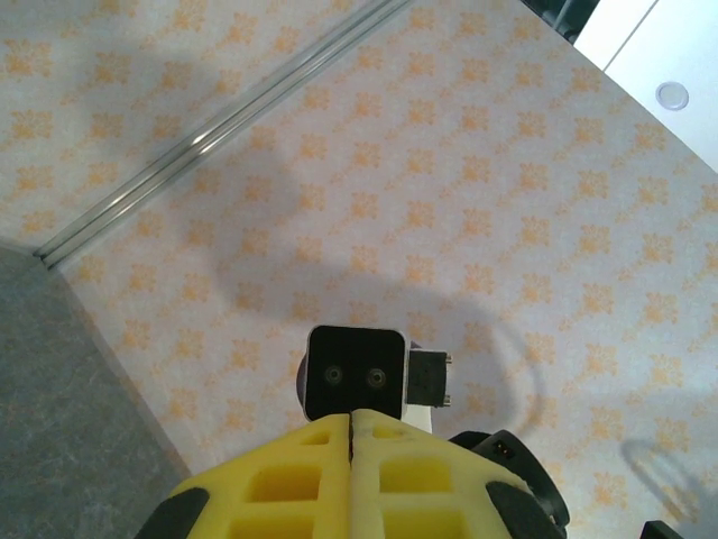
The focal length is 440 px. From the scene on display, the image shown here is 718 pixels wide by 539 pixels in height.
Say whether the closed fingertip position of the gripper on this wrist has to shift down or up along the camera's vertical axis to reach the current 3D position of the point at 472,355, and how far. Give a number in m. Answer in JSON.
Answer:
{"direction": "down", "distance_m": 0.098}

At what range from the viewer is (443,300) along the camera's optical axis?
27.91 inches

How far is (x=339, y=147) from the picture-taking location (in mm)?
773

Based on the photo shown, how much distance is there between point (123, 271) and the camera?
0.750m

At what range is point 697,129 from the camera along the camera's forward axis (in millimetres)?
2084

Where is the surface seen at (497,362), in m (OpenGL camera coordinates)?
(0.224, -0.142, -0.684)

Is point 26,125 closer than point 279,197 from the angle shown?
Yes

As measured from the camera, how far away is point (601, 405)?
2.166 feet

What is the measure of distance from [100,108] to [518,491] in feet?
2.313

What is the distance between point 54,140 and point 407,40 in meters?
0.601

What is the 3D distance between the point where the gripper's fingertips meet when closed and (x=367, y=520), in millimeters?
38

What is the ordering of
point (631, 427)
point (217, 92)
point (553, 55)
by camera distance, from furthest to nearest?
1. point (553, 55)
2. point (217, 92)
3. point (631, 427)

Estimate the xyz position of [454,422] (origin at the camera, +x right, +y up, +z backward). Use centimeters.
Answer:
(15.4, -23.2, -67.0)

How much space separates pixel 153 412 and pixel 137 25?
0.551m

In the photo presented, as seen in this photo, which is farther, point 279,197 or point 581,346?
point 279,197

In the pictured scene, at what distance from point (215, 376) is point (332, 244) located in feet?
0.937

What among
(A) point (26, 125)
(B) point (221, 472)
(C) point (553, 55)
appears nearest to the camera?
(B) point (221, 472)

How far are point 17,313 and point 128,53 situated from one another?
36.1cm

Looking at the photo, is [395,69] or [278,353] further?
[395,69]

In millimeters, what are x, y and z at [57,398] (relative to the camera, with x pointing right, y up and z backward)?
(-344, -148, -508)

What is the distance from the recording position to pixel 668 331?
26.45 inches

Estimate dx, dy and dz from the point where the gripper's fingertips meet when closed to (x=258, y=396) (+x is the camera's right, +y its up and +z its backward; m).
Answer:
(-0.151, -0.165, -0.602)

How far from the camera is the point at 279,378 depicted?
2.296ft

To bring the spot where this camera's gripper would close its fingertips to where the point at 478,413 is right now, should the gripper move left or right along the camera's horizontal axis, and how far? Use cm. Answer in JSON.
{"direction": "right", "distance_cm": 18.9}

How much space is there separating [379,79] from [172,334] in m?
0.572

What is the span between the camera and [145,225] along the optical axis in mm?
763

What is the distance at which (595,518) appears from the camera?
0.632 m
